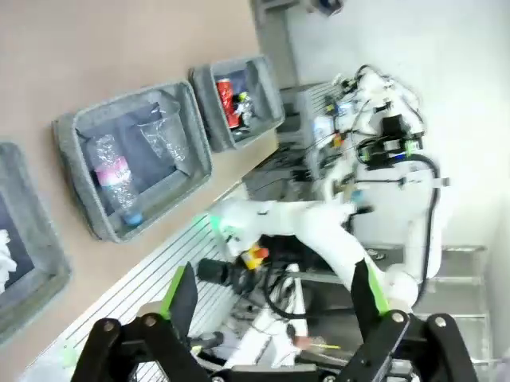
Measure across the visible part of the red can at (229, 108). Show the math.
True span ≈ 13.1 cm
Opposite edges: (222, 78), (234, 127)
Span in pixels = √((234 − 222)² + (127 − 78)²) = 50 px
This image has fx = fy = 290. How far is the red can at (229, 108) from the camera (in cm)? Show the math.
Distance from the camera = focal length × true span ÷ span in pixels = 290 × 13.1 ÷ 50 = 76.0 cm
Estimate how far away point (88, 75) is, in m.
0.418
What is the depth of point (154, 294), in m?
0.745
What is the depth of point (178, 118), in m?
0.588
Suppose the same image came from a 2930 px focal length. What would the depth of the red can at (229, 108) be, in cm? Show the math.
Distance from the camera = focal length × true span ÷ span in pixels = 2930 × 13.1 ÷ 50 = 767.7 cm
